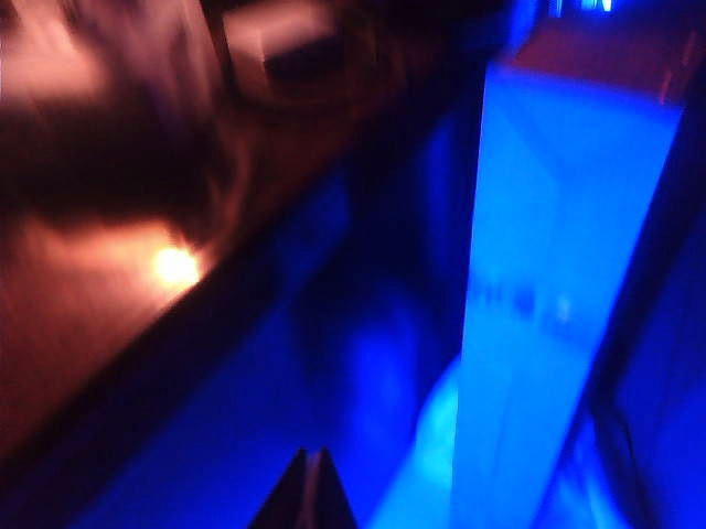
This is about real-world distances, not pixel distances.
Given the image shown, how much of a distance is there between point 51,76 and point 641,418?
111.0 centimetres

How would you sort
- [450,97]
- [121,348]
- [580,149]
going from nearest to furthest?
[121,348] → [580,149] → [450,97]

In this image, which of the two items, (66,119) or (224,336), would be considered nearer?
(224,336)

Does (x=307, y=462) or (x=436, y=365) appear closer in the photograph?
(x=307, y=462)

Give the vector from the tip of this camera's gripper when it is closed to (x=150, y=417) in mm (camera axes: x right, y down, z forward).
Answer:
(-97, 41, 160)

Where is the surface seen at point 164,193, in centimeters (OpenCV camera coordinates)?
(-12.6, -4.5, 32.7)

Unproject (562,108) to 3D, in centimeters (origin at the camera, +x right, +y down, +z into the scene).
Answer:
(12.3, -9.4, 30.6)

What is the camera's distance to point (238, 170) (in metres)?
0.337

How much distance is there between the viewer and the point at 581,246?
354 mm

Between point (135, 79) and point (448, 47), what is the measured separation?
0.265 m

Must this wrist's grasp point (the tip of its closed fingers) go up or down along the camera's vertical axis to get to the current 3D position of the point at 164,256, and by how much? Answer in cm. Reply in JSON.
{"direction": "up", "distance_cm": 4.1}

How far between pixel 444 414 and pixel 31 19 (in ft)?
2.636

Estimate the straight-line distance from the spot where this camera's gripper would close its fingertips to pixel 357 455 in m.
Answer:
0.681

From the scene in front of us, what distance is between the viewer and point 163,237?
29.3 centimetres

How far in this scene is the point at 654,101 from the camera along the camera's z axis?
281 mm

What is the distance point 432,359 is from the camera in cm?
87.3

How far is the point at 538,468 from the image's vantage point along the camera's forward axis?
1.822ft

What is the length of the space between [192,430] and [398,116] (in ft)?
0.992

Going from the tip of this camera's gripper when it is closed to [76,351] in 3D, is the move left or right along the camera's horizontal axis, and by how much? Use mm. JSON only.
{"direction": "left", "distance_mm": 125}

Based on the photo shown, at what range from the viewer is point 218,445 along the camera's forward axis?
17.70 inches

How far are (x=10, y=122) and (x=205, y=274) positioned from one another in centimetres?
18.1

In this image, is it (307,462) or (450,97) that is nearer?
(307,462)

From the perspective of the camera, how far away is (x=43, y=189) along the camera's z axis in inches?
13.72

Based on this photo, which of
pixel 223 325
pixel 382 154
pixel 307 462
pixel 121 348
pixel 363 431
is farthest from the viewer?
pixel 363 431

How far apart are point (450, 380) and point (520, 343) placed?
0.515m

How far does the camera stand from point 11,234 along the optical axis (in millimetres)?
314

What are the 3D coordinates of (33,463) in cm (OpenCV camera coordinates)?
(-13.5, 8.3, 20.9)
